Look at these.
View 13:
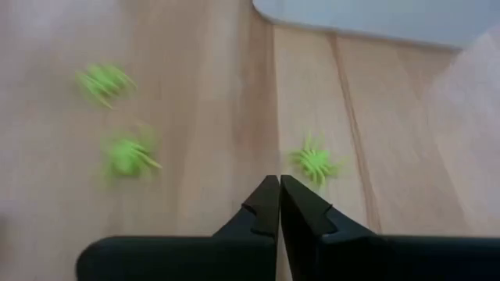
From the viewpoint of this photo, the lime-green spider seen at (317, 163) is 13.2 centimeters away.
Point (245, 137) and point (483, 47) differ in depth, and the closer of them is point (245, 137).
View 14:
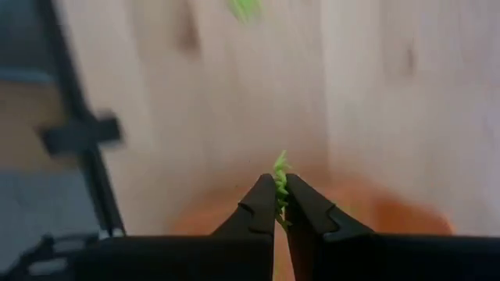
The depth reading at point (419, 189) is 25.0 centimeters.
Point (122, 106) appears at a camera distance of 21.9 centimeters.
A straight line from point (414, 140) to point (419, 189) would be 5.1 centimeters long.
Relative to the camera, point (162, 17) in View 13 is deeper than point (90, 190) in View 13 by 6.3 centimeters.
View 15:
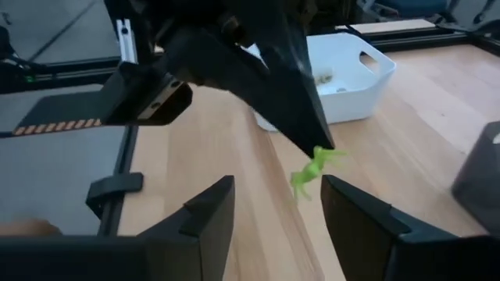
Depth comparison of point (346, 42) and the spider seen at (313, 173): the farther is point (346, 42).
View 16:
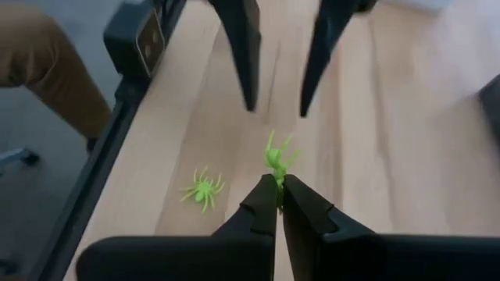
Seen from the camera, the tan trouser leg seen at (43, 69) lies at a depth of 52.9 centimeters.
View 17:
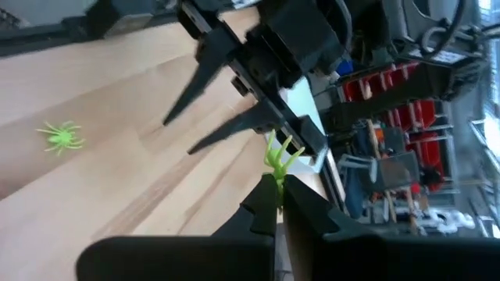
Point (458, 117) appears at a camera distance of 388.7 centimeters.
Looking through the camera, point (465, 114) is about 385.5 centimeters away.
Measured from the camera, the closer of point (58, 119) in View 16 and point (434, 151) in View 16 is point (434, 151) in View 16.
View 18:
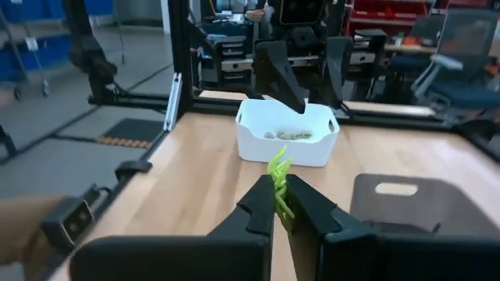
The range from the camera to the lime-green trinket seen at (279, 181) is 9.9 centimeters.
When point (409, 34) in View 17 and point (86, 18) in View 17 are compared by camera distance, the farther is point (409, 34) in View 17.
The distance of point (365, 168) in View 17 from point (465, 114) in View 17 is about 254.6 centimeters.
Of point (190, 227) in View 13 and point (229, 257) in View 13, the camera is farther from point (190, 227) in View 13.
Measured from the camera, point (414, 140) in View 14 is 23.7 centimeters away.
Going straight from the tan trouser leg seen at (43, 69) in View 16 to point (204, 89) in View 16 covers 48.5 centimeters.
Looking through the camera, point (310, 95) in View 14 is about 22.2 centimeters away.
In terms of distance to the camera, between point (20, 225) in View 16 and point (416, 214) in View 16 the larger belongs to point (20, 225) in View 16.
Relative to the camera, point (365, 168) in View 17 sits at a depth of 260.2 centimeters.
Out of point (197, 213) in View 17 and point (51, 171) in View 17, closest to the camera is point (51, 171) in View 17.
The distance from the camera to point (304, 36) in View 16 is 30.2 centimeters.
